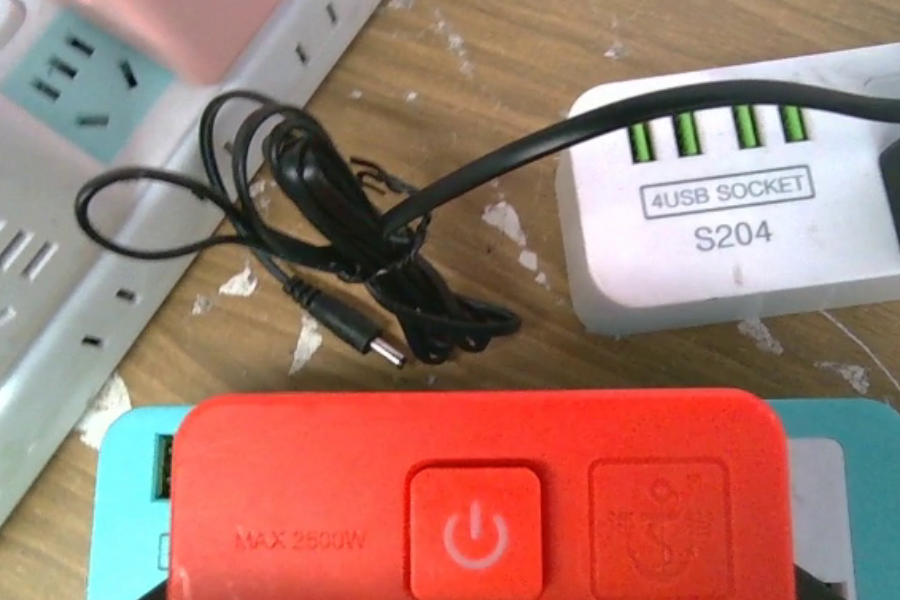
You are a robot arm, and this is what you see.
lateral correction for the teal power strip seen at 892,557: right
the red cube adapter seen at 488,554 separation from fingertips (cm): 4.3
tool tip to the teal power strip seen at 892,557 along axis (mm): 11
